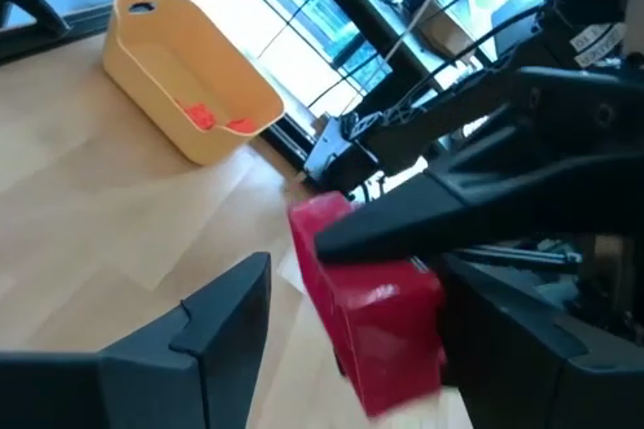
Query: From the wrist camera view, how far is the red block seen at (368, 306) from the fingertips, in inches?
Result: It measures 0.8in.
